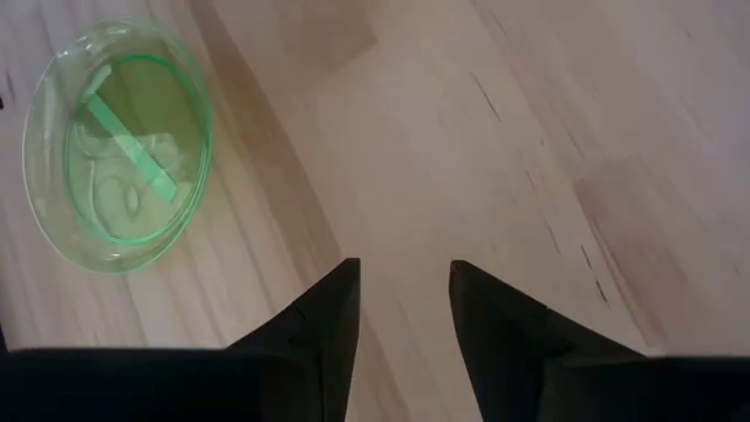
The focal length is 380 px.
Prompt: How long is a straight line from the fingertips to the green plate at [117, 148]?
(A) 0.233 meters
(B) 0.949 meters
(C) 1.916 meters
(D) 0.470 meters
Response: A

